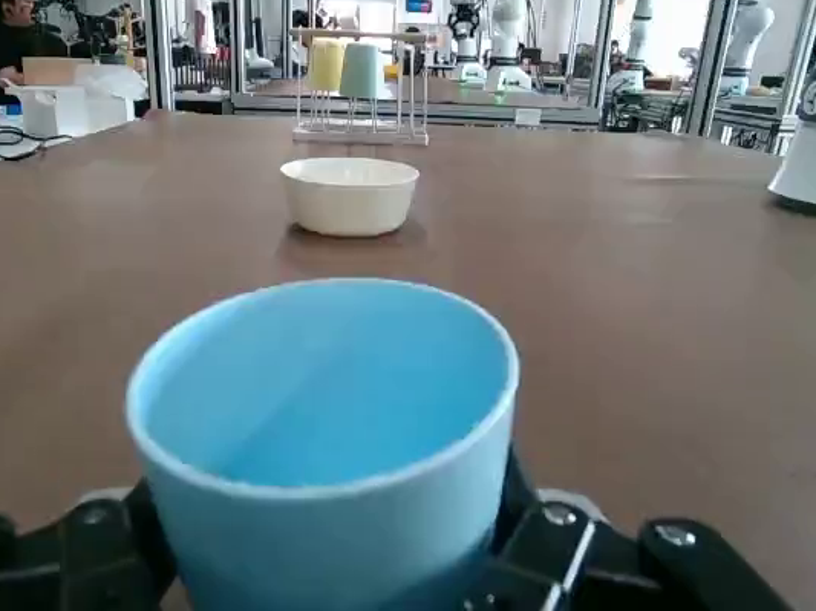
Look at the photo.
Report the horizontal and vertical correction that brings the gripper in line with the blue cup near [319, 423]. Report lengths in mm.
7 to the left; 8 up
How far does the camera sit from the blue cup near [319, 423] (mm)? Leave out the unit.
151
